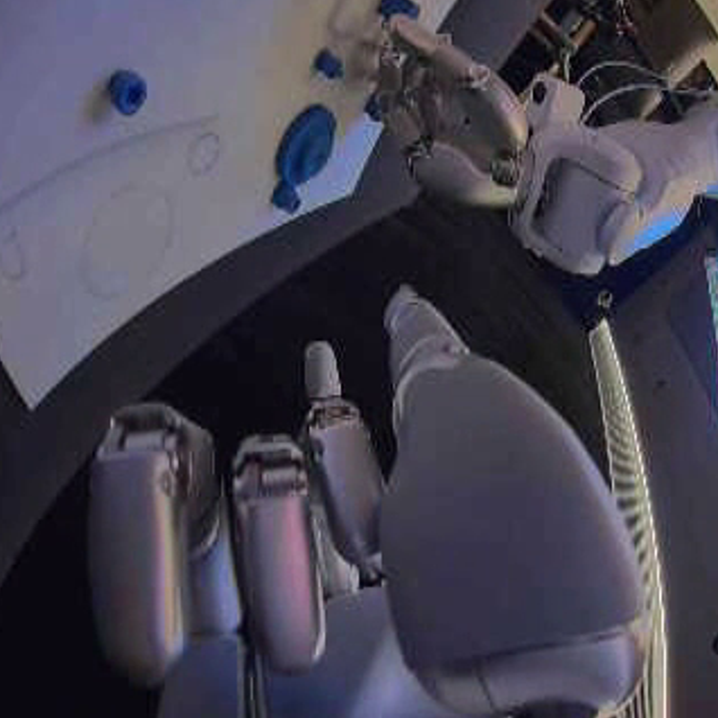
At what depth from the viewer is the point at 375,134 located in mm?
343

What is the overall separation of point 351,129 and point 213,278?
18.4cm

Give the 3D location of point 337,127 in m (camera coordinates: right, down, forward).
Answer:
(-0.026, -0.182, 0.273)

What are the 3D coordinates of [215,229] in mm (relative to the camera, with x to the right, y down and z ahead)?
(-116, -84, 227)

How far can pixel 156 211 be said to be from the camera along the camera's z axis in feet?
0.535

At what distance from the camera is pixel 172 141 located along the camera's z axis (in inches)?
5.58

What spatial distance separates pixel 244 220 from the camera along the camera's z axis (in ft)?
0.835

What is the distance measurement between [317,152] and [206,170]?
9.7cm

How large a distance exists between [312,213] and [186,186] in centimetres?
21.7

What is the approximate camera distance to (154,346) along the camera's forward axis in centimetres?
24.9

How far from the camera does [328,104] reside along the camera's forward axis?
0.238 meters

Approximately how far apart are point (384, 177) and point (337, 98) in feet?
0.889

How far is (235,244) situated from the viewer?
265 mm

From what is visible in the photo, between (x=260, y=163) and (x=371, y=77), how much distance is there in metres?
0.129

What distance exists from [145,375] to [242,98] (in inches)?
8.18

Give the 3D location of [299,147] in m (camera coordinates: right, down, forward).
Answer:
(-0.052, -0.137, 0.228)

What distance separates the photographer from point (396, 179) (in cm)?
55.4

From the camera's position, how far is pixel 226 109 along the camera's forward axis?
16.0 cm
